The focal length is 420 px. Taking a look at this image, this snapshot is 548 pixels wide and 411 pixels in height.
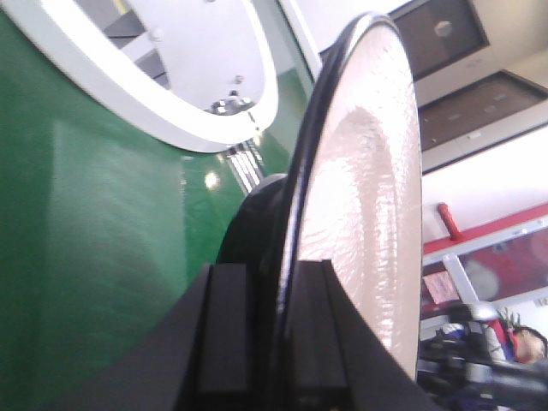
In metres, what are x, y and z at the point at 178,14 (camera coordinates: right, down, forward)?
(-0.180, -0.358, 0.883)

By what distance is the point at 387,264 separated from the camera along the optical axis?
240 mm

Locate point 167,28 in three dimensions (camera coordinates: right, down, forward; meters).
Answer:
(-0.206, -0.334, 0.896)

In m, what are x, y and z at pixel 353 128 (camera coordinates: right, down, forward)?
(0.040, -0.026, 0.192)

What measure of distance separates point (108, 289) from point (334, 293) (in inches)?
11.37

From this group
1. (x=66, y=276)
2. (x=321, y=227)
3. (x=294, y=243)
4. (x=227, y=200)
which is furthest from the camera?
(x=227, y=200)

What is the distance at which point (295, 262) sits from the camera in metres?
0.098

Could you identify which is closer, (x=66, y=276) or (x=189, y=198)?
(x=66, y=276)

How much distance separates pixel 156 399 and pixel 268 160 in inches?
27.85

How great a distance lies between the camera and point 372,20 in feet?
0.478

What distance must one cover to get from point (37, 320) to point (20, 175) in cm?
10.8

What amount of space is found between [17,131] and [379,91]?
10.95 inches

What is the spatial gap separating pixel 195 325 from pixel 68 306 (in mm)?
259

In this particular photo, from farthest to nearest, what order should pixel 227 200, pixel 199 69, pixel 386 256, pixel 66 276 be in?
pixel 199 69 → pixel 227 200 → pixel 66 276 → pixel 386 256

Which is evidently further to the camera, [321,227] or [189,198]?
[189,198]

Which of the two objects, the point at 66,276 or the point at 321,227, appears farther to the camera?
the point at 66,276

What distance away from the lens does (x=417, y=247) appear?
0.264 metres

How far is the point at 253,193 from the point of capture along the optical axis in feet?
0.525

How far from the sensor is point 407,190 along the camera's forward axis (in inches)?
9.73

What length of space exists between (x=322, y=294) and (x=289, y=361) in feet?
0.070

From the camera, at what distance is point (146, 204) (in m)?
0.431

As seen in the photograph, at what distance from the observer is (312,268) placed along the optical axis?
10.9cm

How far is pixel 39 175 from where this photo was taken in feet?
1.089
